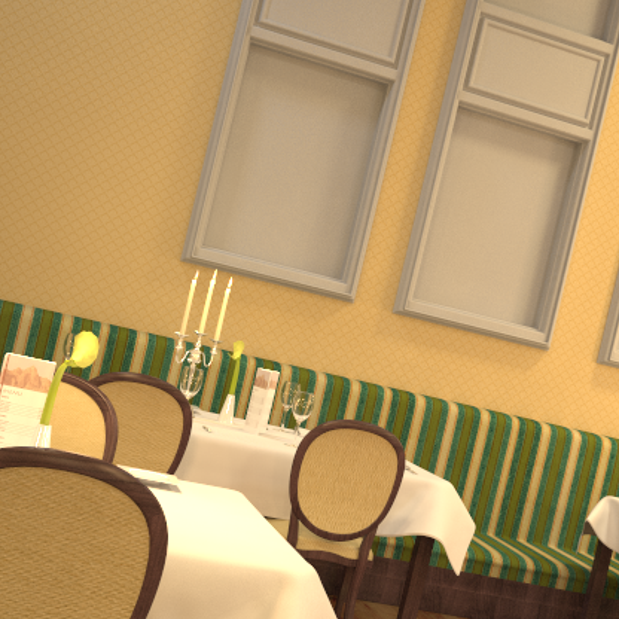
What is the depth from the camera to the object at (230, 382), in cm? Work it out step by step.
Edges: (238, 341), (223, 423)
Real size parallel to the image plane: about 36.8 cm
Size in pixels = sqrt((238 - 223)^2 + (423 - 341)^2) = 83 px
Focal length: about 1320 px
Depth = focal length * real size / size in pixels = 1320 * 36.8 / 83 = 585.3 cm
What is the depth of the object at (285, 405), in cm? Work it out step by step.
Edges: (296, 381), (280, 428)
Real size parallel to the image plane: about 22.8 cm
Size in pixels = sqrt((296 - 280)^2 + (428 - 381)^2) = 50 px
Depth = focal length * real size / size in pixels = 1320 * 22.8 / 50 = 601.9 cm
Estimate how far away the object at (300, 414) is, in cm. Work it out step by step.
Edges: (309, 391), (294, 441)
Real size parallel to the image plane: about 21.8 cm
Size in pixels = sqrt((309 - 294)^2 + (441 - 391)^2) = 52 px
Depth = focal length * real size / size in pixels = 1320 * 21.8 / 52 = 553.4 cm
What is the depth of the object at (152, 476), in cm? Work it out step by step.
Edges: (117, 467), (177, 479)
Real size parallel to the image plane: about 16.2 cm
Size in pixels = sqrt((177 - 117)^2 + (479 - 467)^2) = 61 px
Depth = focal length * real size / size in pixels = 1320 * 16.2 / 61 = 350.6 cm
